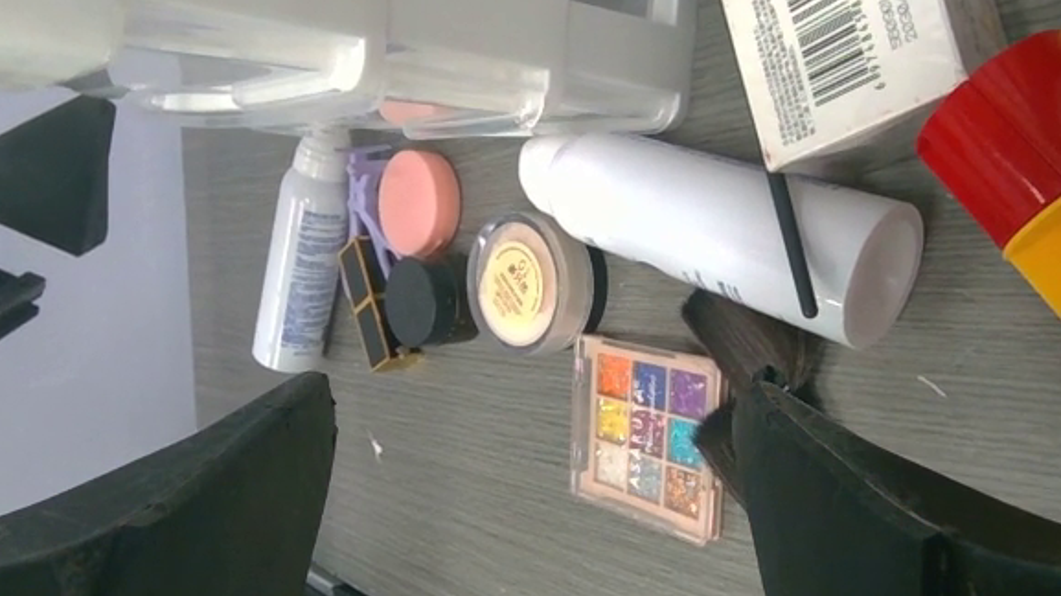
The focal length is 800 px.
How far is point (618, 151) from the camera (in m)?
0.28
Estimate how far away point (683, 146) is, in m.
0.30
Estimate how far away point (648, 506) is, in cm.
31.9
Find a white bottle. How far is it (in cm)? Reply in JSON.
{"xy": [662, 203], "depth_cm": 25.9}
